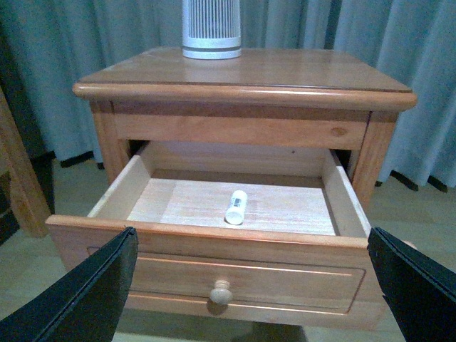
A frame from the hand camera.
required vertical TCP shift to the small round knob, wrist frame: down: 8.0 inches
which closer to hand, the medicine bottle or the drawer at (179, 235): the drawer
the small round knob forward separation from the fingertips along the approach axis: 5.2 inches
the small round knob left or right of hand: left
